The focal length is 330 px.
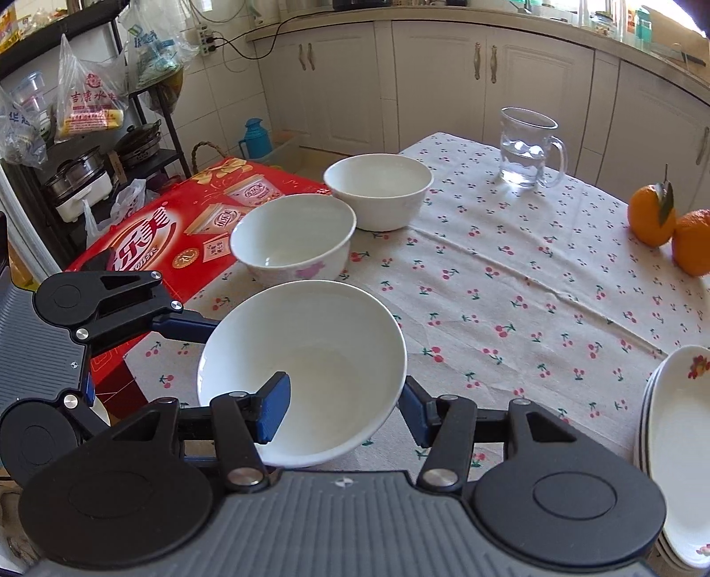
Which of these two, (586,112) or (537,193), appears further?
(586,112)

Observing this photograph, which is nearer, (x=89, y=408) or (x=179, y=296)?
(x=89, y=408)

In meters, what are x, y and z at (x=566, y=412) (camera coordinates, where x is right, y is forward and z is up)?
(0.158, 0.187, -0.076)

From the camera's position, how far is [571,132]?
0.78 metres

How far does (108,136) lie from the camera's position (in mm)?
1008

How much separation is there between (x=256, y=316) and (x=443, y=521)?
0.490ft

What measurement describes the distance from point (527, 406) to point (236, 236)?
257mm

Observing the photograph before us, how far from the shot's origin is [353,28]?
99.2 centimetres

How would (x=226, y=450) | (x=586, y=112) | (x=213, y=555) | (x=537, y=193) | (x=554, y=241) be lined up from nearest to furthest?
1. (x=213, y=555)
2. (x=226, y=450)
3. (x=554, y=241)
4. (x=537, y=193)
5. (x=586, y=112)

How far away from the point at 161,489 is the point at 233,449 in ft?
0.07

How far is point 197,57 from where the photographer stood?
1.14 meters

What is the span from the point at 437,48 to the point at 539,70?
14.65 inches

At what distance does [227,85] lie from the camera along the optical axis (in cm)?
135.7

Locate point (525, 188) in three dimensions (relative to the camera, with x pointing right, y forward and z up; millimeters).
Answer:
(249, 383, 159)

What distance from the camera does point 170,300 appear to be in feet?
0.56

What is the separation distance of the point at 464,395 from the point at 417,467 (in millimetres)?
60

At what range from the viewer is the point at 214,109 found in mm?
1387

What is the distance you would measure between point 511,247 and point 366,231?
0.500 ft

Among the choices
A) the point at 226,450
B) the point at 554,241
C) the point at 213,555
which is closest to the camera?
the point at 213,555

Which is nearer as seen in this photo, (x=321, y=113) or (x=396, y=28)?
(x=396, y=28)

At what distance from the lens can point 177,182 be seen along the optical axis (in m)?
1.17

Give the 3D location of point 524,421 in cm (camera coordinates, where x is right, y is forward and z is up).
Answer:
(4.8, 7.5, -3.1)

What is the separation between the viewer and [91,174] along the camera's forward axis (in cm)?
81.9
